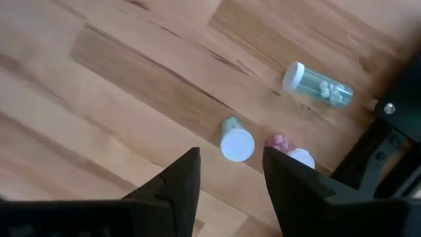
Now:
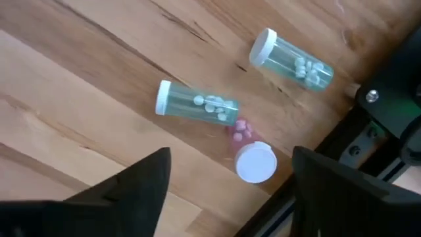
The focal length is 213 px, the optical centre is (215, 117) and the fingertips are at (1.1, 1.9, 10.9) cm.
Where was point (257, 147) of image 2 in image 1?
[297, 152]
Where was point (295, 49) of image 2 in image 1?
[319, 76]
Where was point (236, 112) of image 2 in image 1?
[274, 129]
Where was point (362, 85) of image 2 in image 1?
[379, 100]
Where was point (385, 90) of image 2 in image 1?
[400, 103]
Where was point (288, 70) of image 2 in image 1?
[315, 92]
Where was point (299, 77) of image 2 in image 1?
[324, 97]
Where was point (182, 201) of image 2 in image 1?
[230, 208]
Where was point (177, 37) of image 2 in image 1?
[225, 73]
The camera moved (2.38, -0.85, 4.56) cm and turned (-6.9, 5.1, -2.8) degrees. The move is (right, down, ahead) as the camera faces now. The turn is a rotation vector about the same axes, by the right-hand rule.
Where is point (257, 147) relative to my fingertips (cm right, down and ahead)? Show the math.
In image 1: (297, 152)
Lens distortion: small
With the camera's turn undone = (297, 152) rotated by (6.9, -5.1, 2.8) degrees = (274, 129)
Disparity in y = 129 - 147 = -18 px
Pixels from centre = 129 - 117 = 12 px
Depth = (focal length × move down - pixels from centre × move ahead) / disparity = (213 × (-0.85) - 12 × 4.56) / (-18) = (-181.05 - 54.72) / (-18) = -235.77 / (-18) = 13.1 cm
Right of the camera = (x - centre x) × depth / focal length = (257 - 215) × 13.1 / 213 = 2.6 cm
Down from the camera = (y - centre y) × depth / focal length = (147 - 117) × 13.1 / 213 = 1.8 cm
Offset = (right, down, depth) - fingertips = (2.6, 1.8, 13.1) - (1.1, 1.9, 10.9) = (1.5, -0.1, 2.2) cm
Would closing now pinch that exact spot? no
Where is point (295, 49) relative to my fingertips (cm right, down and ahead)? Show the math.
In image 1: (319, 76)
Lens distortion: small
With the camera's turn undone = (319, 76) rotated by (6.9, -5.1, 2.8) degrees = (301, 56)
Disparity in y = 56 - 49 = 7 px, too small to triangulate
Depth by eye ≈ 15.7 cm
Right of the camera = (x - centre x) × depth / focal length = (295 - 215) × 15.7 / 213 = 5.9 cm
Down from the camera = (y - centre y) × depth / focal length = (49 - 117) × 15.7 / 213 = -5.0 cm
Offset = (right, down, depth) - fingertips = (5.9, -5.0, 15.7) - (1.1, 1.9, 10.9) = (4.8, -6.9, 4.8) cm
Would closing now pinch that exact spot? no
